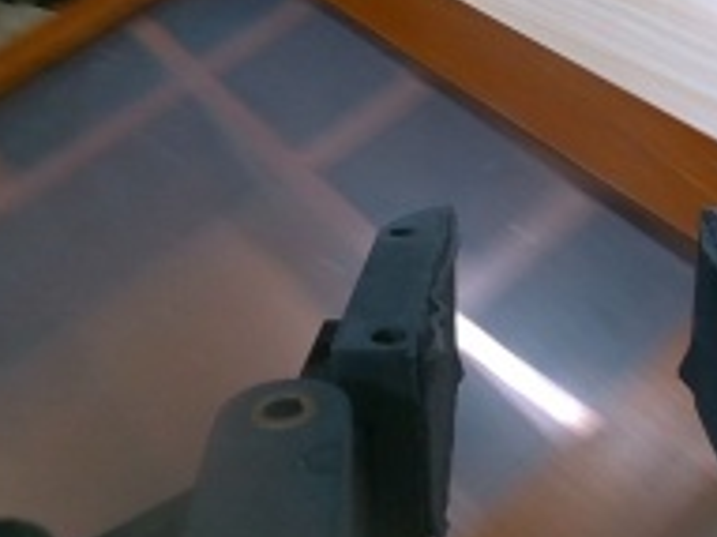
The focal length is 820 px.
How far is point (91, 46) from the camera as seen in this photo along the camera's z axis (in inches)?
14.06

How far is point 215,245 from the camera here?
27.5 centimetres

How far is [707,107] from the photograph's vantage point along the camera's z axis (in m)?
0.250

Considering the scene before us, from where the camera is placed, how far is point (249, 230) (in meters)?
0.273

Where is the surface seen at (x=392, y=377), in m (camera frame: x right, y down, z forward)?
(0.003, 0.010, 0.075)

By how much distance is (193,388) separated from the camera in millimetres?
247

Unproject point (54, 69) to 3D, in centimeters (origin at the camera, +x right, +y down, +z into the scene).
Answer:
(-12.2, -8.2, 35.8)

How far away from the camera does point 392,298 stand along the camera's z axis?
0.276ft

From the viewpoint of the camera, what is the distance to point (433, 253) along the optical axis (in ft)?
0.304

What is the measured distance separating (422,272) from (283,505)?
35mm

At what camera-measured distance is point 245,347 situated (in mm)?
248

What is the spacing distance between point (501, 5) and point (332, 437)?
283mm

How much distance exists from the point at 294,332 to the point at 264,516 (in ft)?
0.606

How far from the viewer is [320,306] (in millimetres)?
246

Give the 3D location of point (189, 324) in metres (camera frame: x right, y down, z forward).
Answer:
(-0.049, 0.017, 0.261)
